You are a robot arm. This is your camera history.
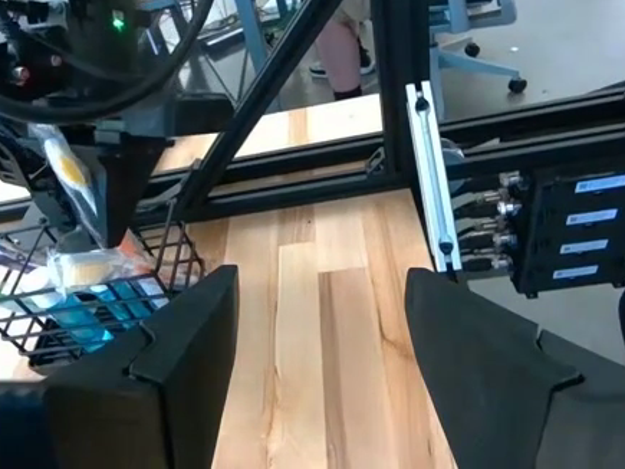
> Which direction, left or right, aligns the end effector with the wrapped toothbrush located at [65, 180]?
left
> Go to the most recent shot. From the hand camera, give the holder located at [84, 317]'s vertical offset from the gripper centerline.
134 mm down
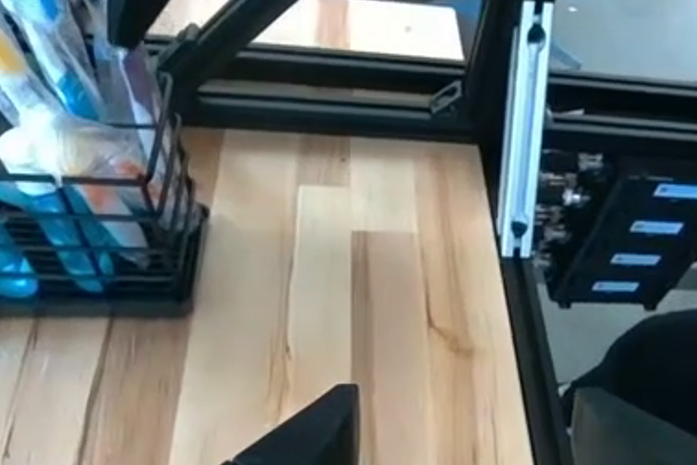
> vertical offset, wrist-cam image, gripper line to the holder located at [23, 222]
5 mm up
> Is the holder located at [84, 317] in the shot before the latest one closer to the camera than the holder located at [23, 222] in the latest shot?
no
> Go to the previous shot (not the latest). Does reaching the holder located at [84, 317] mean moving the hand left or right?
left
